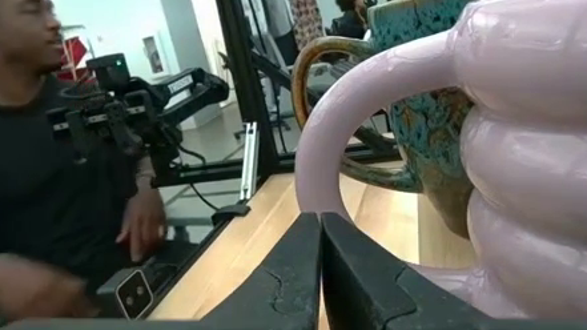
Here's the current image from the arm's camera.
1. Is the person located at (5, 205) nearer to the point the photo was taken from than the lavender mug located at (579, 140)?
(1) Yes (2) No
2
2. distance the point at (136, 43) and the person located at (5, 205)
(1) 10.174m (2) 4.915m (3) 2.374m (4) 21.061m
2
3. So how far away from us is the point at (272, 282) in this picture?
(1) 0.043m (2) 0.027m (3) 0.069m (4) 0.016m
3
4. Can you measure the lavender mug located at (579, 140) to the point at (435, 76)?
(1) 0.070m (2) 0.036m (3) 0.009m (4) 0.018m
2
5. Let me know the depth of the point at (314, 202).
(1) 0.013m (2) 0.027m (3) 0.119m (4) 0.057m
3
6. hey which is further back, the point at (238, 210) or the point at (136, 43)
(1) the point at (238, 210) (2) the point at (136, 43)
2
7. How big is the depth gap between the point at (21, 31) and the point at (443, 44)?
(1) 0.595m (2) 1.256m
1
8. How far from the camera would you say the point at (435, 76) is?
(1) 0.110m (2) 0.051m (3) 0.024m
1
